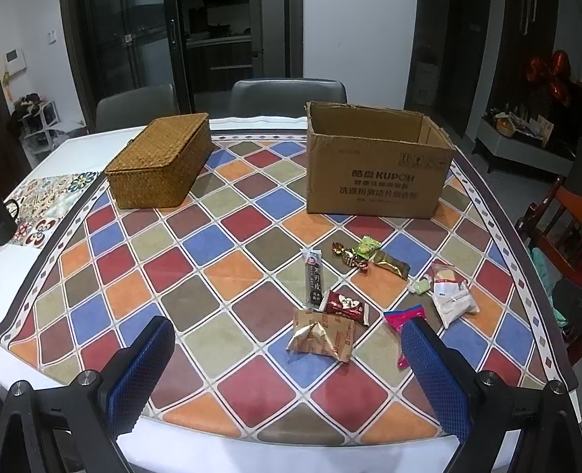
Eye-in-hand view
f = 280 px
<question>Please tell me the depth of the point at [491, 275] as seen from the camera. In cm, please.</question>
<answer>37.8 cm</answer>
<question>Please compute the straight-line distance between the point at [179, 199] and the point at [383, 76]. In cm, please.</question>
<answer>134.6 cm</answer>
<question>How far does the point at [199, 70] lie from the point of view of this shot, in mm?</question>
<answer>2978 mm</answer>
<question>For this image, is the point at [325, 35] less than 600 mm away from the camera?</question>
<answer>nope</answer>
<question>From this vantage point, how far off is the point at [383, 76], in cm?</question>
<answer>131.0 cm</answer>
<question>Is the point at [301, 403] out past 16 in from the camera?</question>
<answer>nope</answer>
